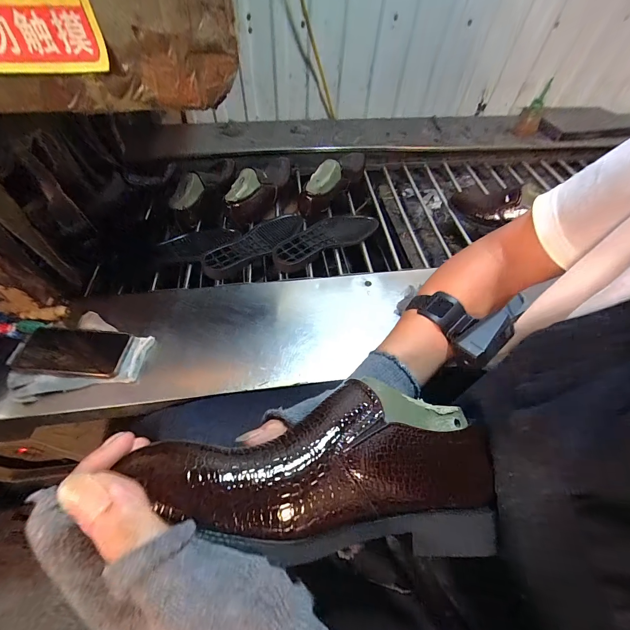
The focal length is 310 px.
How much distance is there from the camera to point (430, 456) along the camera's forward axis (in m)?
0.229

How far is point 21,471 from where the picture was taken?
2.364 ft

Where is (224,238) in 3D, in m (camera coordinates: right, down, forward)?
(-0.210, -0.179, 0.710)

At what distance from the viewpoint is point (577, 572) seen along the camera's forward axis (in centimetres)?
18.9

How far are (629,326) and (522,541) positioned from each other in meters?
0.168

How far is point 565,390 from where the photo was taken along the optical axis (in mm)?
217

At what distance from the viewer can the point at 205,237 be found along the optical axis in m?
0.717

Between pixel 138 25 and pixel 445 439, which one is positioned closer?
pixel 445 439

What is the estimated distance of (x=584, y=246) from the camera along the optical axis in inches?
10.28

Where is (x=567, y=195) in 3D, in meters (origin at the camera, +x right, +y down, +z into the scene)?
(0.222, -0.105, 0.269)

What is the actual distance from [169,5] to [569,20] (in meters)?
1.063

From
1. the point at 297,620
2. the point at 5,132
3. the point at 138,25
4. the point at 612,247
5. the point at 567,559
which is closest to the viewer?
the point at 297,620

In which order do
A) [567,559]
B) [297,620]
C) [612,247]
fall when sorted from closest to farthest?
1. [297,620]
2. [567,559]
3. [612,247]

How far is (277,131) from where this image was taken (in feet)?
3.133

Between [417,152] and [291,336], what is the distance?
71.5 centimetres

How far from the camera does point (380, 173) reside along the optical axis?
36.40 inches

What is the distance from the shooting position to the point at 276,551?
170 millimetres

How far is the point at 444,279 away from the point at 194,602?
0.346m

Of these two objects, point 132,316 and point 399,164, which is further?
point 399,164

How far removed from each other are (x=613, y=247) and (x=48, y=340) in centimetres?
86.7

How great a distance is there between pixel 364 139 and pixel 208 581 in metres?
1.127

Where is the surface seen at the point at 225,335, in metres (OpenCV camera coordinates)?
(-0.154, 0.035, 0.526)

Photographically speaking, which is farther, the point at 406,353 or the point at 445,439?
the point at 406,353
